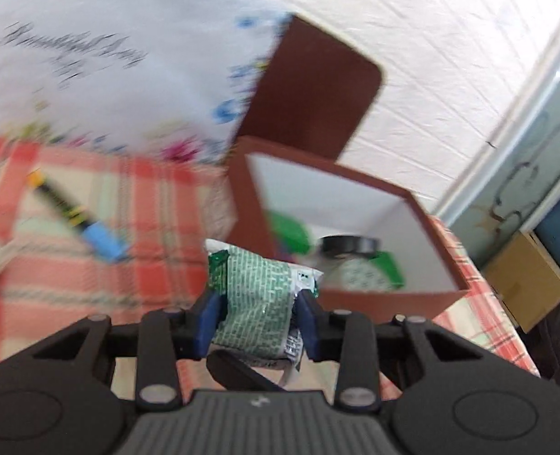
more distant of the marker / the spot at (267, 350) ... marker
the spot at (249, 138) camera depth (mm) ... 341
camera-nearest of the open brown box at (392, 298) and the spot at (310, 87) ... open brown box at (392, 298)
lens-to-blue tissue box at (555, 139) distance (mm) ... not visible
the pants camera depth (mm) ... not in this picture
